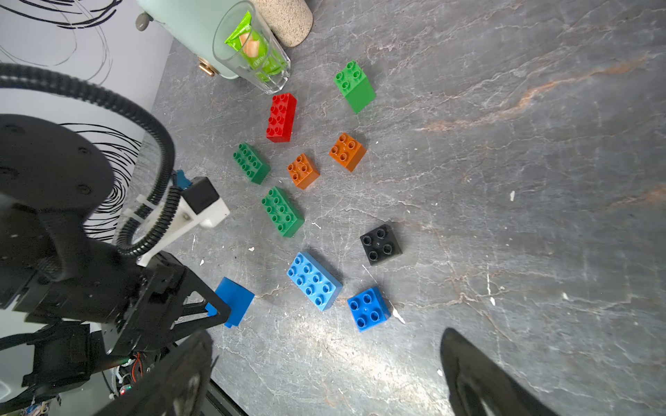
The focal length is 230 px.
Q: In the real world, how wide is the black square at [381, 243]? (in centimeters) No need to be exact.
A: 4 centimeters
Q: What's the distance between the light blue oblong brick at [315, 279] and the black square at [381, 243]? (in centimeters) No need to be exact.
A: 9 centimeters
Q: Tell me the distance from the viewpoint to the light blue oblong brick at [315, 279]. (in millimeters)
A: 270 millimeters
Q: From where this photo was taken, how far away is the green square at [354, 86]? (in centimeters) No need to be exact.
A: 27 centimeters
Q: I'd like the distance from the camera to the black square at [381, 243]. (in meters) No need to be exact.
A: 0.24 meters
